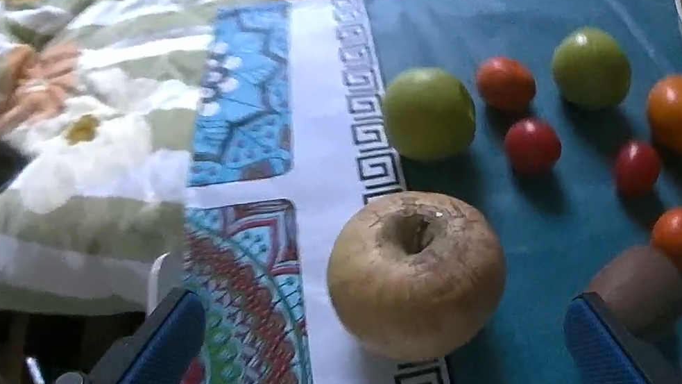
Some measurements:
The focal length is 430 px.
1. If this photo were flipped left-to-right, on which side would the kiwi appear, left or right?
left
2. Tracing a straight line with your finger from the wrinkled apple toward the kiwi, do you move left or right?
right
